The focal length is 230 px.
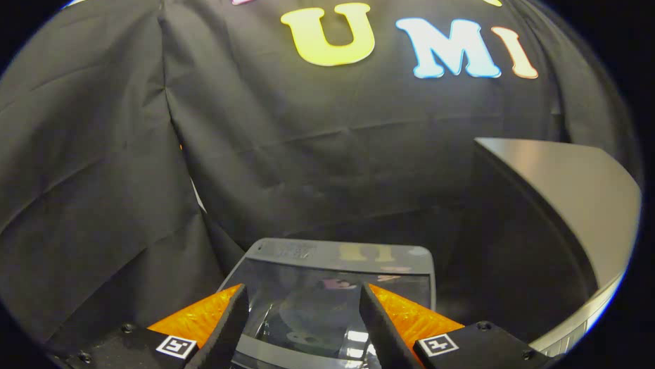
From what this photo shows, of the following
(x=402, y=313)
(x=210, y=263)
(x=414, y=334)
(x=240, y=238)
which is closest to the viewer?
(x=414, y=334)

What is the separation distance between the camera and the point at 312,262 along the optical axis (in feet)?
1.33

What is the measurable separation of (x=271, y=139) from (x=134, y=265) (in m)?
0.70

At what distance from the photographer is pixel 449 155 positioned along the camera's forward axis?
77.3cm

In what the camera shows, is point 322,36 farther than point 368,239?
No

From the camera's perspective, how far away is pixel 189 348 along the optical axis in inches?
2.07

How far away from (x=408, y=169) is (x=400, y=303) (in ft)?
2.51

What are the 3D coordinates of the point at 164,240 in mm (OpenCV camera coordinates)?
(-554, 210, 621)

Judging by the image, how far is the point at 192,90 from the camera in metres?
0.66

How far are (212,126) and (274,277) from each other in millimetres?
635

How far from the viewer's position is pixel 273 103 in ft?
2.47

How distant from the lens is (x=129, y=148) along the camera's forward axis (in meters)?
0.53

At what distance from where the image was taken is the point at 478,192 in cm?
31.6

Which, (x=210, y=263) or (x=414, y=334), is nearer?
(x=414, y=334)

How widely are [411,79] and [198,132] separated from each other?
78.4cm

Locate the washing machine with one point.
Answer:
(330, 332)

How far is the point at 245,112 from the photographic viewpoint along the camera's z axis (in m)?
0.74

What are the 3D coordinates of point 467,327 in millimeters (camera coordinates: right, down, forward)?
(64, 69, 68)
